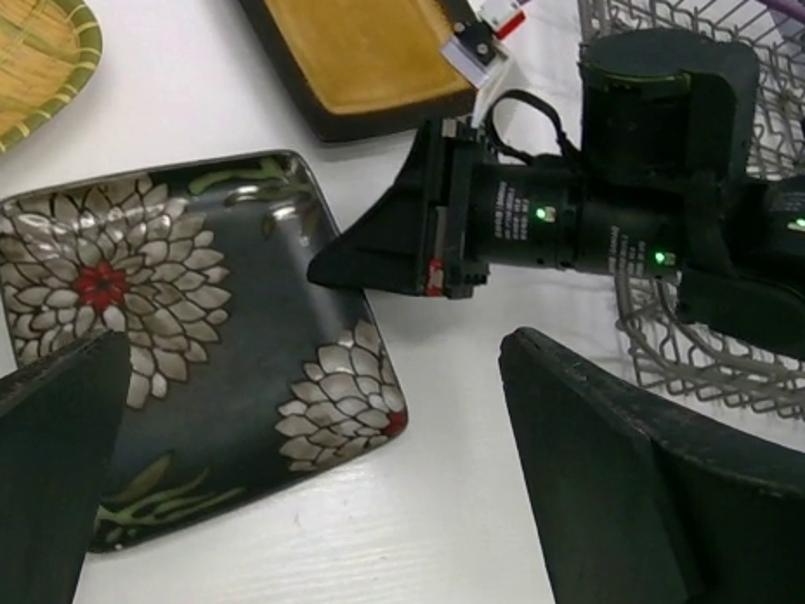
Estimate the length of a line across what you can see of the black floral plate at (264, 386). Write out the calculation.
Actual size ~ 19.8 cm
Edges: (129, 173), (258, 497)
Size in pixels = sqrt((258 - 129)**2 + (497 - 173)**2) = 349 px
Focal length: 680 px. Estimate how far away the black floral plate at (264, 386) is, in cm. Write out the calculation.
Distance from the camera = focal length * actual size / size in pixels = 680 * 19.8 / 349 = 38.6 cm
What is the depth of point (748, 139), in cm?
30.3
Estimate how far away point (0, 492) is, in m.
0.095
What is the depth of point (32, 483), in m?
0.104
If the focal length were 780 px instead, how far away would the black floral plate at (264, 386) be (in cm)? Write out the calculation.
Distance from the camera = focal length * actual size / size in pixels = 780 * 19.8 / 349 = 44.3 cm
